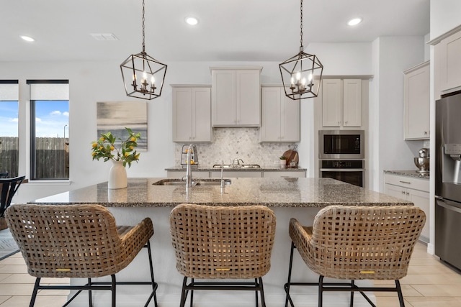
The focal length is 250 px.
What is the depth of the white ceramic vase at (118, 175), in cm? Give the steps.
Edge pixels: (117, 161), (117, 189)
Physical size ≈ 22.9 cm
Size in the image = 189 - 161 = 28 px
Distance = focal length · physical size / size in the image = 250 · 22.9 / 28 = 204.5 cm
